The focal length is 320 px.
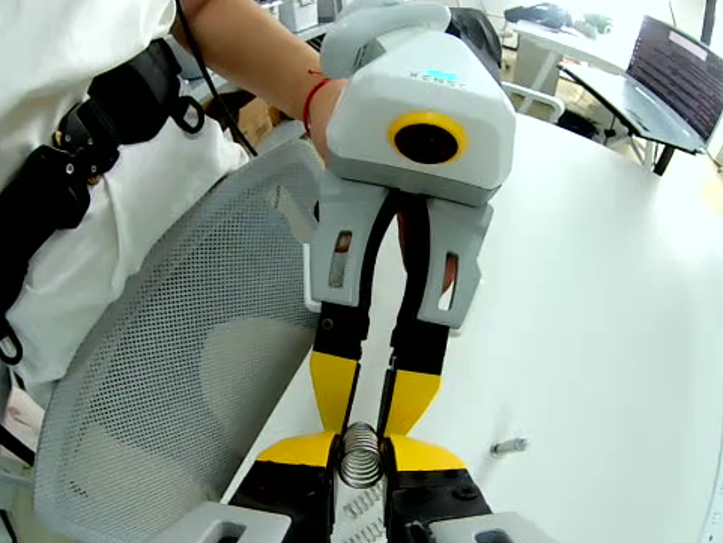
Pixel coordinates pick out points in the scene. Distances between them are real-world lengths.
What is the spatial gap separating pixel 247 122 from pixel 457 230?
5.043ft

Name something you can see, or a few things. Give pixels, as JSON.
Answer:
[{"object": "mesh chair", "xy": [167, 367]}]

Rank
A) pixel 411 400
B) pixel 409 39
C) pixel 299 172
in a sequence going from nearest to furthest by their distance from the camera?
pixel 409 39 → pixel 411 400 → pixel 299 172

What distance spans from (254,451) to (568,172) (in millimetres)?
596

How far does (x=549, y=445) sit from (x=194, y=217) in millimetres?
383

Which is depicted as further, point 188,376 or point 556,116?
point 556,116

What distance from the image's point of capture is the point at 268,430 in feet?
0.854

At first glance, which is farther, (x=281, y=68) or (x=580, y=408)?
(x=580, y=408)

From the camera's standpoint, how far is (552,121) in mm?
1070

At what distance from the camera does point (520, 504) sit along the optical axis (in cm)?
20.1

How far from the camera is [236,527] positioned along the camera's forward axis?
0.149 feet

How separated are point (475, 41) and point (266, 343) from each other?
1.148m

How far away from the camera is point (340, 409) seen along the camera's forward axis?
0.133m

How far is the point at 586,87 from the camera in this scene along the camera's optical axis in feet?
1.616

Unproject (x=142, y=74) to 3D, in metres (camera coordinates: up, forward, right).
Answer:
(0.132, 0.143, -0.143)

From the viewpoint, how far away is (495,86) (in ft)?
0.285

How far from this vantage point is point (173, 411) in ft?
0.757

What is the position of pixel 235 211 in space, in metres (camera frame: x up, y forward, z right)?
(0.055, 0.269, -0.114)
